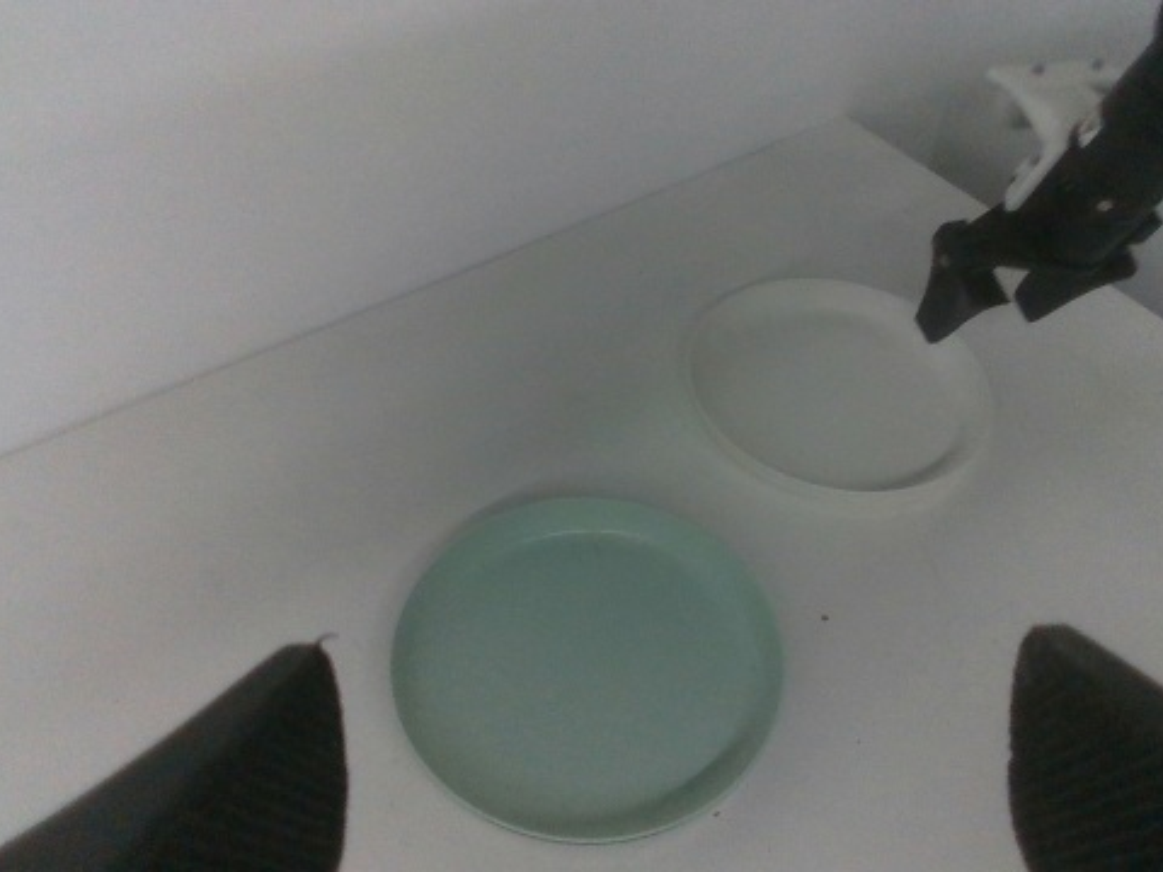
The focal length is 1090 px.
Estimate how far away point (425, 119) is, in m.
0.645
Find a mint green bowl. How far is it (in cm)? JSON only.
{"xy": [587, 640], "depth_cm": 55.3}
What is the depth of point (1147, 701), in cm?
9.6
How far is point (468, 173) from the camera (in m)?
0.692
